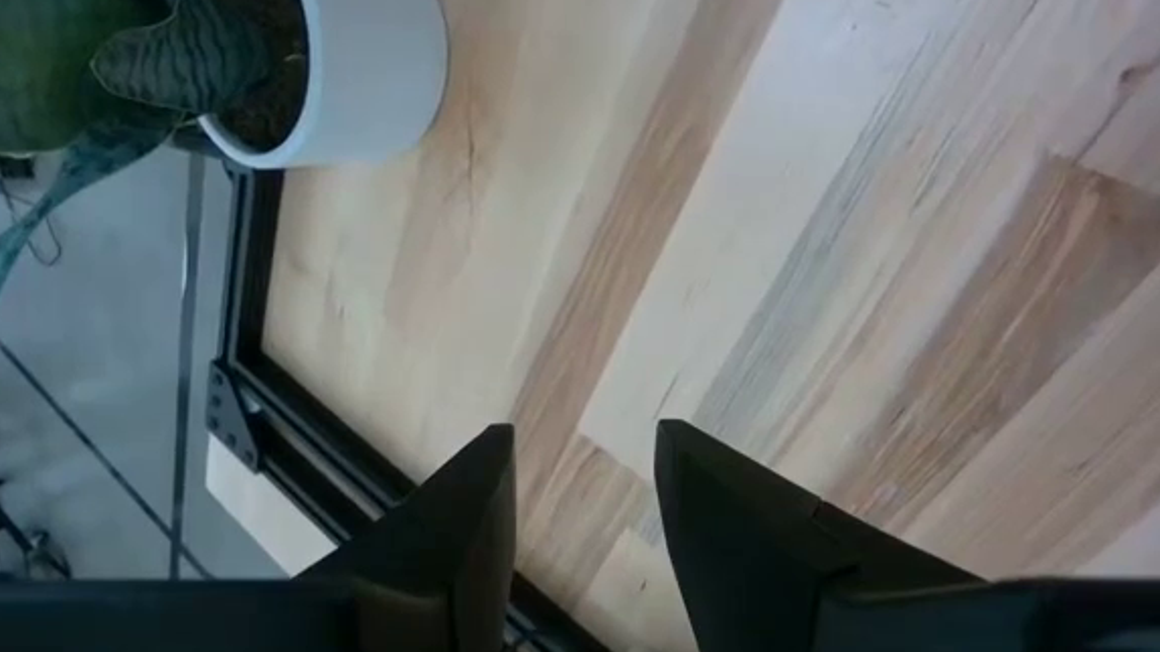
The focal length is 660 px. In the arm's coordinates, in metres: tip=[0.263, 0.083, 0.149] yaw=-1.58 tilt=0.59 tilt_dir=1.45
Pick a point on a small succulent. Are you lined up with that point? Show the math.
Small succulent: pixel (37, 57)
Going straight down, the gripper lands at: (800, 283)
Offset right in the image ≈ -0.169 m
Offset up in the image ≈ 0.072 m
Image right, in the arm's axes = (cos(yaw), sin(yaw)) = (cos(-1.58), sin(-1.58)) = (-0.009, -1.000)
Image up, in the arm's axes = (-sin(yaw), cos(yaw)) = (1.000, -0.009)
Move = offset right * image right + offset up * image up = -0.169 * (-0.009, -1.000) + 0.072 * (1.000, -0.009) = (0.074, 0.168) m
Target = tip + move = (0.263, 0.083) + (0.074, 0.168) = (0.337, 0.251) m
Distance to move = sqrt(0.074^2 + 0.168^2) = 0.184 m
Lined up (within 0.02 m)? 0.184 >= 0.02, so no
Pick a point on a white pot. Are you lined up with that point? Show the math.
White pot: pixel (375, 19)
Going straight down, the gripper lands at: (800, 283)
Offset right in the image ≈ -0.163 m
Offset up in the image ≈ 0.099 m
Image right, in the arm's axes = (cos(yaw), sin(yaw)) = (cos(-1.58), sin(-1.58)) = (-0.009, -1.000)
Image up, in the arm's axes = (-sin(yaw), cos(yaw)) = (1.000, -0.009)
Move = offset right * image right + offset up * image up = -0.163 * (-0.009, -1.000) + 0.099 * (1.000, -0.009) = (0.100, 0.162) m
Target = tip + move = (0.263, 0.083) + (0.100, 0.162) = (0.363, 0.245) m
Distance to move = sqrt(0.100^2 + 0.162^2) = 0.190 m
Lined up (within 0.02 m)? 0.190 >= 0.02, so no
